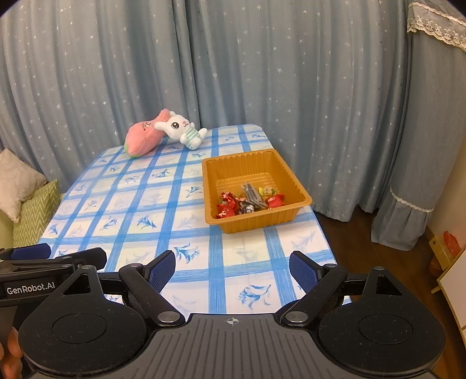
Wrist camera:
Because of the pink plush, which side of the frame is the risky lane, left or right?
Left
To tow the pink plush toward the nearer side edge of the picture, do you pull it left?
Yes
